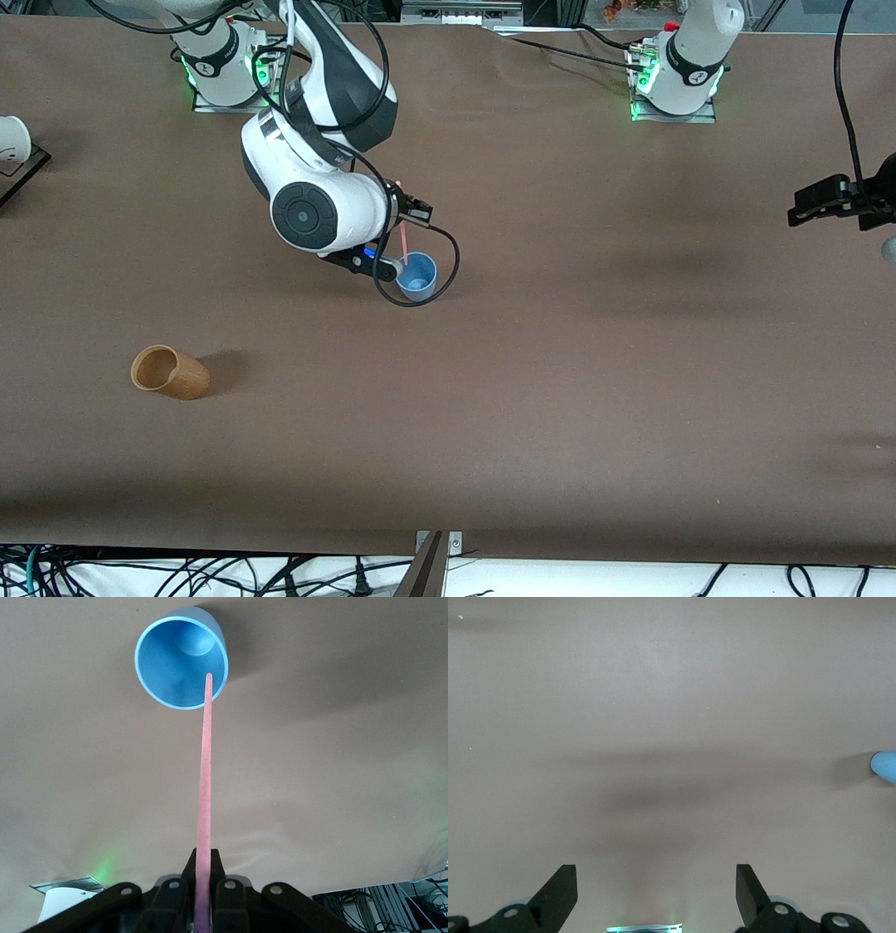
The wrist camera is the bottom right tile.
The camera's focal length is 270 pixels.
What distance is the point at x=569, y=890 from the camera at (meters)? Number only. 0.144
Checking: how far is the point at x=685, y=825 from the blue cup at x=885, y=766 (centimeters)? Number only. 46.5
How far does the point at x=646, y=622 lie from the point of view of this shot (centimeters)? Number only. 52.0
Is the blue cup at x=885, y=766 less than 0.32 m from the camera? No.
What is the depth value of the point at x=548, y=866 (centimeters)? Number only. 65.2
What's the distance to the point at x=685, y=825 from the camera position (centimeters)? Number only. 64.5
